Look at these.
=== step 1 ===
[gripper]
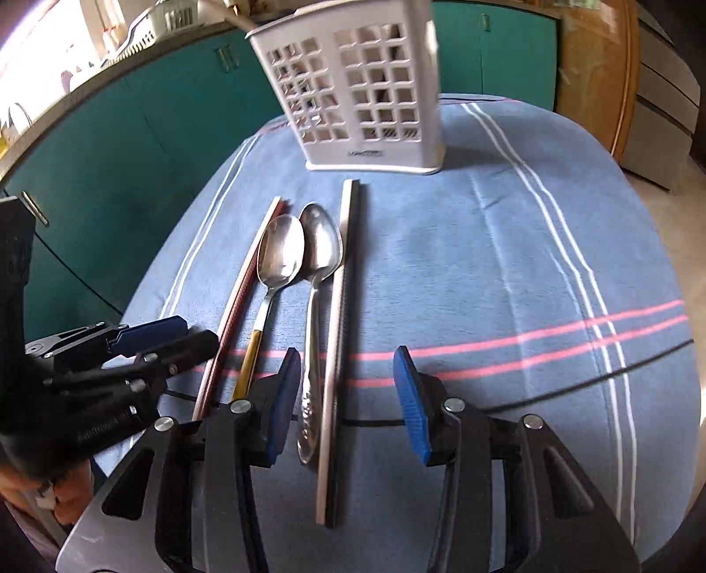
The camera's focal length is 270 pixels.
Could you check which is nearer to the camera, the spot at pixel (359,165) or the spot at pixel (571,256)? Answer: Looks like the spot at pixel (571,256).
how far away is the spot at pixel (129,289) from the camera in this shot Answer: It's roughly 48.5 centimetres from the lens.
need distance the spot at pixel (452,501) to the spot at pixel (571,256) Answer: Around 17.9 centimetres.
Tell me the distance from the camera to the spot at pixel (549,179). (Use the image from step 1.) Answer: The spot at pixel (549,179) sits about 18.4 centimetres away.
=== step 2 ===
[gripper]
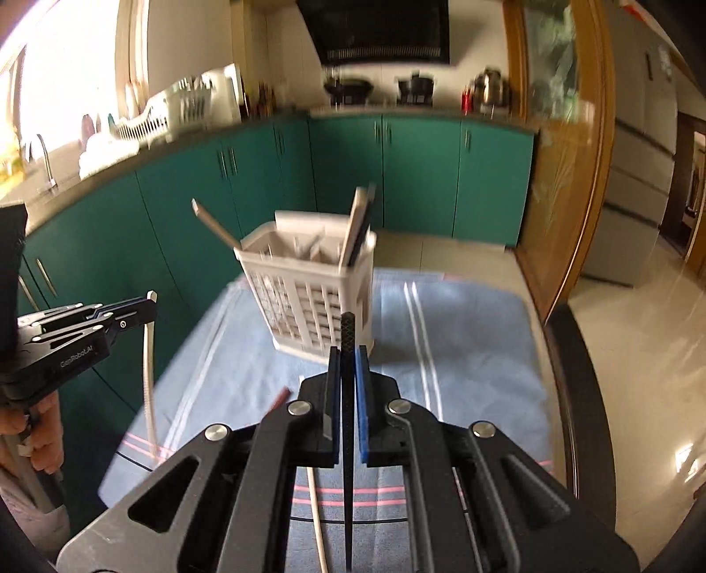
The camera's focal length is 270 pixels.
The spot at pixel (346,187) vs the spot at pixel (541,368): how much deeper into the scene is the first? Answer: 123.9 centimetres farther.
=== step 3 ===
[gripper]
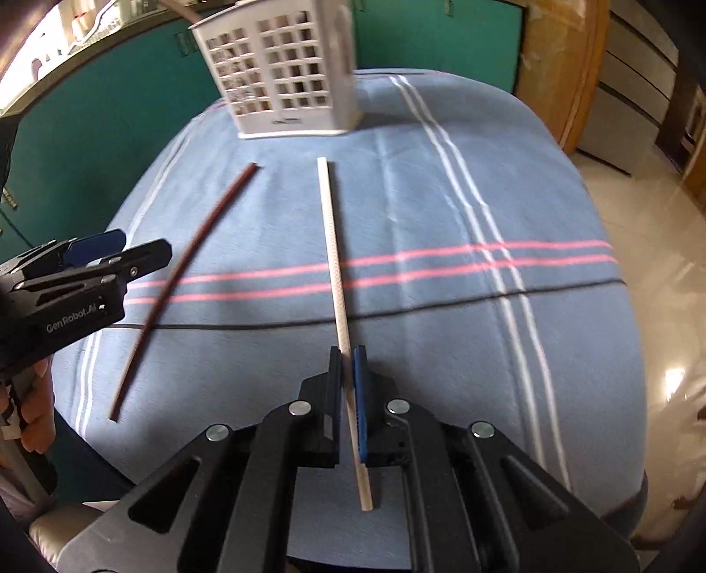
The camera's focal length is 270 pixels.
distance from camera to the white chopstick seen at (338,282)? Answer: The depth is 15.3 centimetres.
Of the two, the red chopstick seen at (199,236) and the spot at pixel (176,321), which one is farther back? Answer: The red chopstick seen at (199,236), it's more distant.
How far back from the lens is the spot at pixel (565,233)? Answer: It's about 15.6 centimetres away.
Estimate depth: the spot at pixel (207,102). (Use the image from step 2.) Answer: Close to 72.2 centimetres.
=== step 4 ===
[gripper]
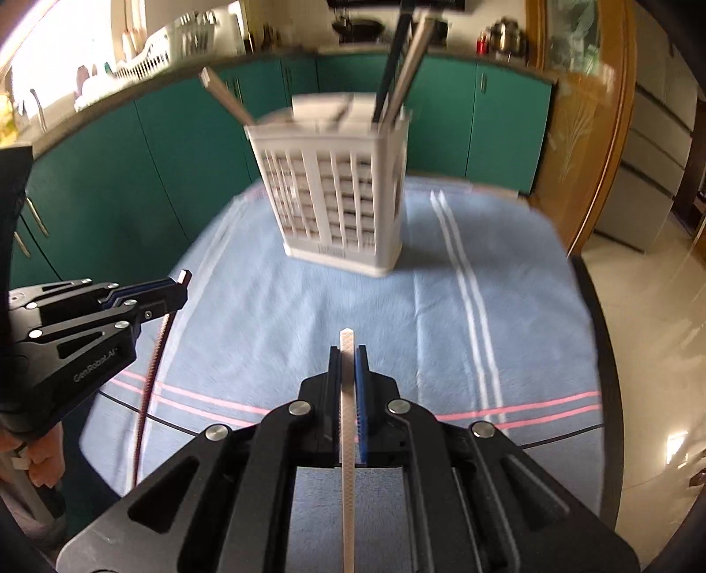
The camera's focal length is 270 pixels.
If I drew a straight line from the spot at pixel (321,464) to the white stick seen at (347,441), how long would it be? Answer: ~4.9 centimetres
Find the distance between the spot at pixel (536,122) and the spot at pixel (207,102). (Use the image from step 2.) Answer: About 162.4 centimetres, straight-line.
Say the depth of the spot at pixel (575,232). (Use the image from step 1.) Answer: Looks like 15.0 centimetres.
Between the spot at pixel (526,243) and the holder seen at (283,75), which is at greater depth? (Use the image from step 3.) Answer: The holder seen at (283,75) is further away.
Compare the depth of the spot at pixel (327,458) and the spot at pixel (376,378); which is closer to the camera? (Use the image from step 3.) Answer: It's the spot at pixel (327,458).
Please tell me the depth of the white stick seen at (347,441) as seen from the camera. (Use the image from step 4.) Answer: Depth: 10.9 centimetres.
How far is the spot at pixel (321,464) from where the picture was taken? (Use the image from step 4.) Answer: The spot at pixel (321,464) sits about 6.5 centimetres away.
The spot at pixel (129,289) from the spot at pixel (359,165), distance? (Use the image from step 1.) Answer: About 59.2 centimetres.
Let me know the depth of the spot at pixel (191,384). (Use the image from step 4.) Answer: I'd say 21.7 centimetres.
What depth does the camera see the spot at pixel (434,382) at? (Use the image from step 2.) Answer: Close to 31.3 centimetres.
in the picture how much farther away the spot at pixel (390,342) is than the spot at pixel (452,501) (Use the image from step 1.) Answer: Around 10.0 centimetres deeper.
